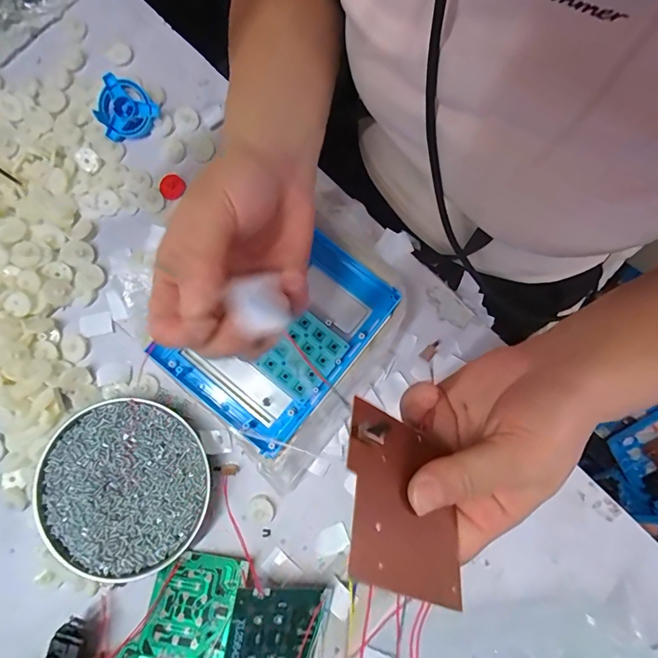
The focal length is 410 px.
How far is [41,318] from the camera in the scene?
362 millimetres

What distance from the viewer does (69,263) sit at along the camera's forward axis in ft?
1.211

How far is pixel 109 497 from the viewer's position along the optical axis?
322 mm

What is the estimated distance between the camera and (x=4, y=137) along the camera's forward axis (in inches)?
15.30

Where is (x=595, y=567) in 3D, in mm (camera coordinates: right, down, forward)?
(214, 191, 329)

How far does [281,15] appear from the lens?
0.279 meters

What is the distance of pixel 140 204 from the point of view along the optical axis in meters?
0.380

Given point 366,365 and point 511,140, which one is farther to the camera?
point 366,365

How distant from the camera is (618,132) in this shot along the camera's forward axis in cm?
19.6

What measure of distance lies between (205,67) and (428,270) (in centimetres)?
29.3

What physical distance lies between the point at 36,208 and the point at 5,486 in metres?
0.242

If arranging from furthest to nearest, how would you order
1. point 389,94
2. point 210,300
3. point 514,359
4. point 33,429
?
point 33,429, point 389,94, point 514,359, point 210,300

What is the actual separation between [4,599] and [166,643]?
14.5 centimetres

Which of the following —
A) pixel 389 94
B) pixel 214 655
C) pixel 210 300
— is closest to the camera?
pixel 210 300

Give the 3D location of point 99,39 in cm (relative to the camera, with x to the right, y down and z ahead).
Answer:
(-22.8, -28.7, 40.6)

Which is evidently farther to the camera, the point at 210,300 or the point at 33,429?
the point at 33,429

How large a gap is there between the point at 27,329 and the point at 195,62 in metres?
0.294

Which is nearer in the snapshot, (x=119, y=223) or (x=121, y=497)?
(x=121, y=497)

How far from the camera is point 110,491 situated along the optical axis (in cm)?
32.3

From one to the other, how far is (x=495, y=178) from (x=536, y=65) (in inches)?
2.54

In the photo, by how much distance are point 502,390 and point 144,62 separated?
44.3cm

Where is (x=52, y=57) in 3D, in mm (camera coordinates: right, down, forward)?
(-273, -268, 404)

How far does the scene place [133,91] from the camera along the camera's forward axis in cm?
38.5
